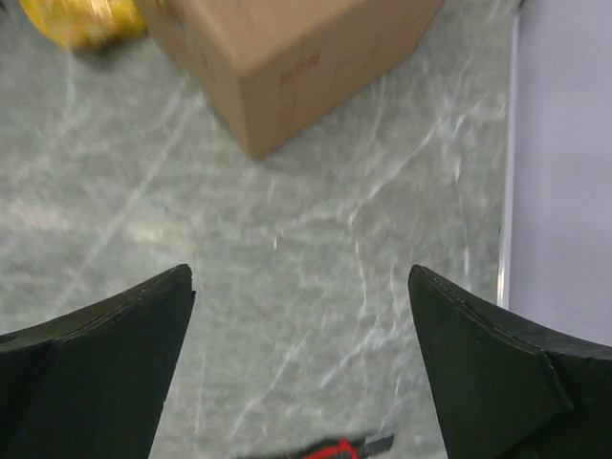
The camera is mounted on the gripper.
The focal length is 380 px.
Relative to my fingertips, how far to the side is the yellow bag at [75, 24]?
Answer:
Something like 24.9 cm left.
How much more must the gripper move forward for its fingers to be level with the yellow bag?
Answer:
The yellow bag is 33.3 cm ahead.
